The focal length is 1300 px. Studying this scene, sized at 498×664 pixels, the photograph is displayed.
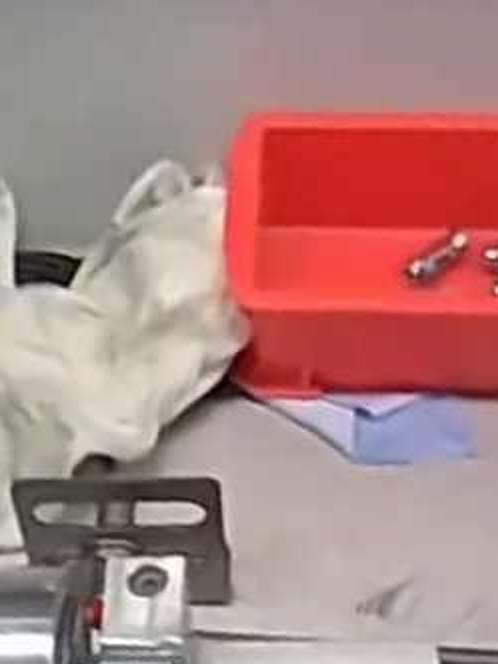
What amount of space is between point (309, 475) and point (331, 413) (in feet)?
0.08

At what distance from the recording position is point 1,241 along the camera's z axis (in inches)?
19.90

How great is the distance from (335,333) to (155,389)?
0.210 ft

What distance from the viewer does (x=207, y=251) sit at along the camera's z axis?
44.9 cm

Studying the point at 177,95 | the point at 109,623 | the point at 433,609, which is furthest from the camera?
the point at 177,95

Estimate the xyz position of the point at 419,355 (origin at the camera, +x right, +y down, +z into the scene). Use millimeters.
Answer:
(57, 8, 444)

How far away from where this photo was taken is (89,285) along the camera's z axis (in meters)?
0.48

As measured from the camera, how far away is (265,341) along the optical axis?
1.499 feet

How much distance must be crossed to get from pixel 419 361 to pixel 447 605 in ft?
0.28

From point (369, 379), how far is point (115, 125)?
0.15 meters

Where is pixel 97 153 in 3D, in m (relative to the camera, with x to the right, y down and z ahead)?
(-0.061, -0.071, 0.526)

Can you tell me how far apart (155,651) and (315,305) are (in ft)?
0.50

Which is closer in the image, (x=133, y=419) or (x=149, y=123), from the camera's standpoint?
(x=133, y=419)

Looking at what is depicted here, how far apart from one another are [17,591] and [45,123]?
0.25m

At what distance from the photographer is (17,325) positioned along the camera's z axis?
1.517 feet

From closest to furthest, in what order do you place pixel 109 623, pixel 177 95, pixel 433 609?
pixel 109 623 → pixel 433 609 → pixel 177 95

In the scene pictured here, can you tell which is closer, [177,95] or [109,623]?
[109,623]

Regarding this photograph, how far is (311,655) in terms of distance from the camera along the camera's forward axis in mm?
356

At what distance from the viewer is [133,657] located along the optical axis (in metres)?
0.31

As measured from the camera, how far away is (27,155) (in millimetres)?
518

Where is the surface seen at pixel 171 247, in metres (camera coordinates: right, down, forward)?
(-0.027, -0.029, 0.456)

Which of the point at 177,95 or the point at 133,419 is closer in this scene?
the point at 133,419

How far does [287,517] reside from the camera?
0.44 meters
